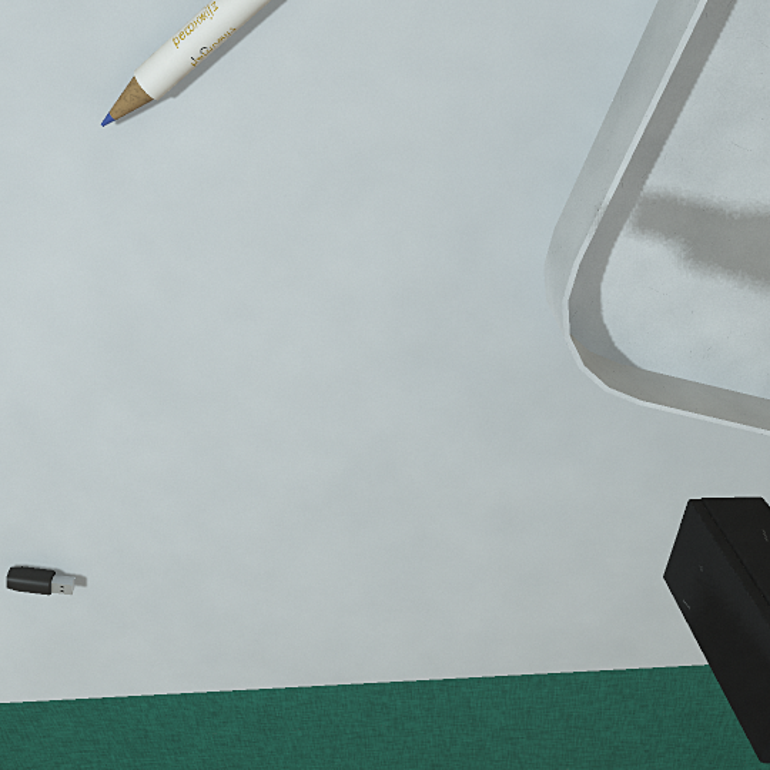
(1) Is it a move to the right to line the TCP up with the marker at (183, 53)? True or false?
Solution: False
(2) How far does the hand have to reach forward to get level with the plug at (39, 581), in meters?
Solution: 0.246 m from the fingertips.
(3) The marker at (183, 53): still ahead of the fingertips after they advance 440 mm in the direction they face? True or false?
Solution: False
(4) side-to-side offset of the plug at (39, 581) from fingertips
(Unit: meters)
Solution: For the plug at (39, 581): 0.138 m left.
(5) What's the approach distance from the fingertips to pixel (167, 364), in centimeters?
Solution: About 25.2 cm.
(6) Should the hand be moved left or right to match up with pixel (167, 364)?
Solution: That's left.
